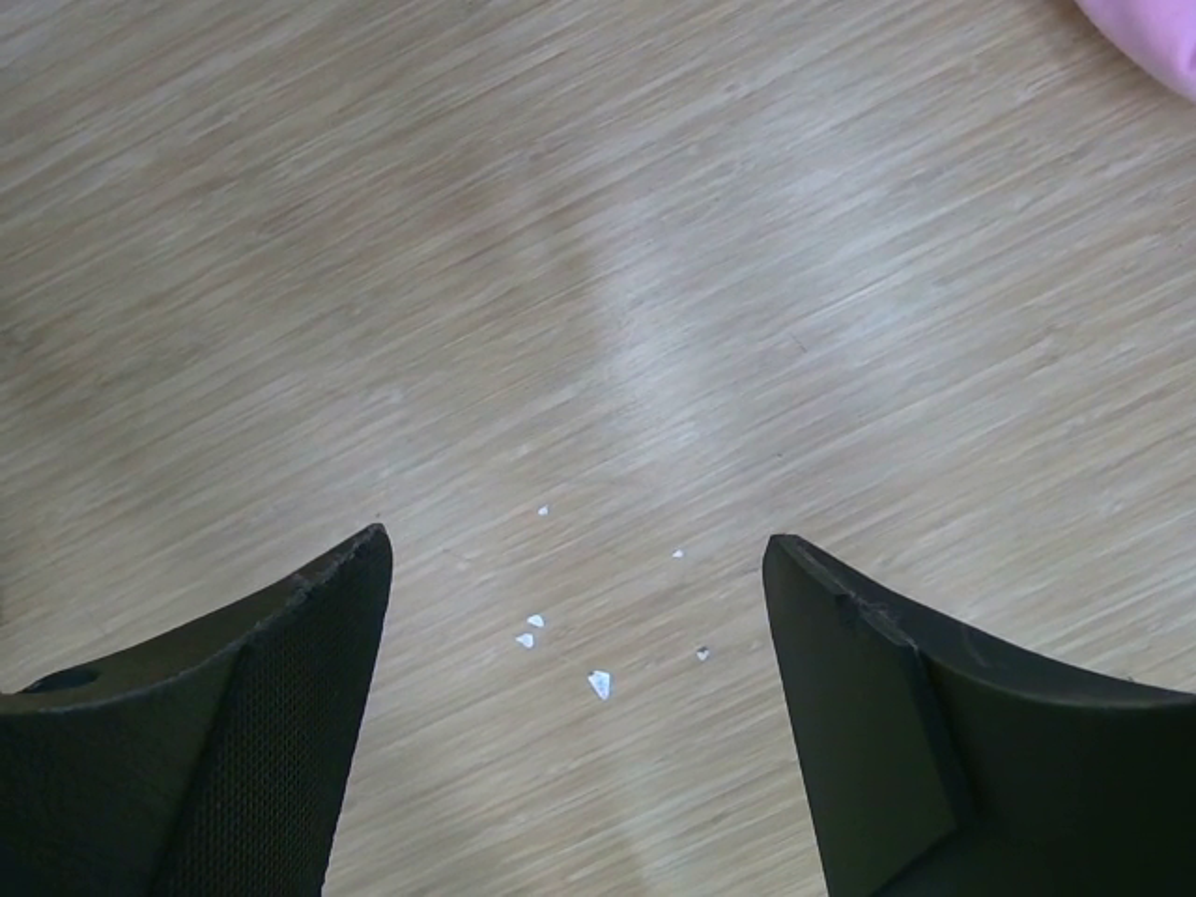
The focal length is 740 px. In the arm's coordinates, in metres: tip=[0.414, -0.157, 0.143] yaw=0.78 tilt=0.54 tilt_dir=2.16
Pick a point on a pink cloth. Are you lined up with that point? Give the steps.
Pink cloth: pixel (1152, 32)
Going straight down, the gripper lands at: (546, 382)
Offset right in the picture ≈ 0.198 m
Offset up in the picture ≈ 0.118 m
Picture right, in the arm's axes = (cos(yaw), sin(yaw)) = (cos(0.78), sin(0.78)) = (0.711, 0.703)
Picture up, in the arm's axes = (-sin(yaw), cos(yaw)) = (-0.703, 0.711)
Move = offset right × picture right + offset up × picture up = 0.198 × (0.711, 0.703) + 0.118 × (-0.703, 0.711) = (0.058, 0.223) m
Goal = tip + move = (0.414, -0.157) + (0.058, 0.223) = (0.472, 0.066) m
Length of the move = √(0.058² + 0.223²) = 0.230 m
Lined up (within 0.02 m)? 0.230 ≥ 0.02, so no
